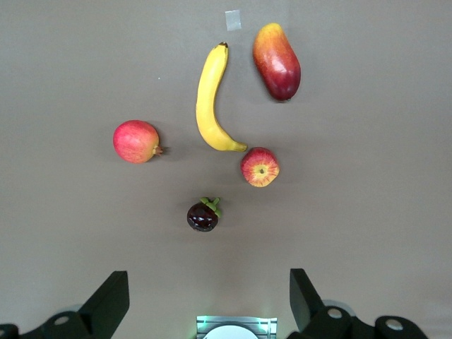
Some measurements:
fingertip aim correction toward the banana at 210,99: Left: 2 cm / up: 16 cm
fingertip aim correction toward the apple at 260,167: Right: 7 cm / up: 4 cm
the apple at 260,167 offset from fingertips along pointing direction: 32 cm
forward gap from the jaw tips along the approach axis to the banana at 210,99: 32 cm
